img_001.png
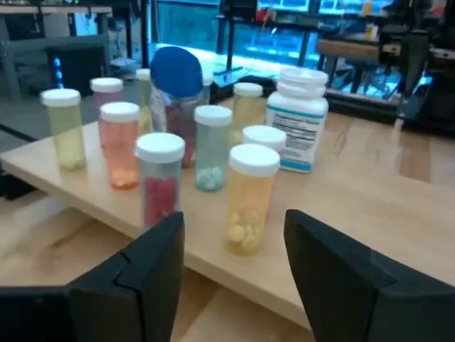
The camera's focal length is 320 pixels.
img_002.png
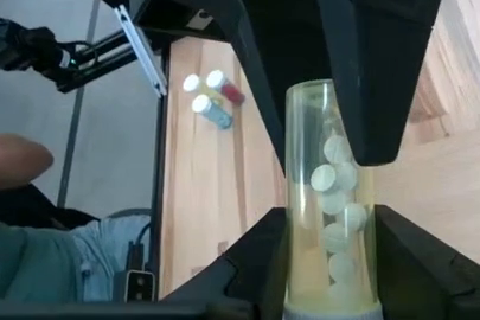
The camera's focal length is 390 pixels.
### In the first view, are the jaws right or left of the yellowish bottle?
Right.

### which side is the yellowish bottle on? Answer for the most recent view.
Right.

